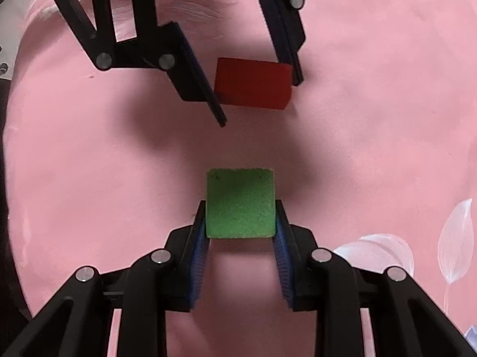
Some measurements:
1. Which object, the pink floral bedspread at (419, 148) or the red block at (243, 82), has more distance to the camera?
pink floral bedspread
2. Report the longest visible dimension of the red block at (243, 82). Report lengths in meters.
0.037
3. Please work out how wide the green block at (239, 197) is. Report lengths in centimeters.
2.8
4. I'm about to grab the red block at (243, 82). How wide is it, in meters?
0.023
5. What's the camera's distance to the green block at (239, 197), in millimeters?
101
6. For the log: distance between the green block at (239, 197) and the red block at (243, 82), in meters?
0.053
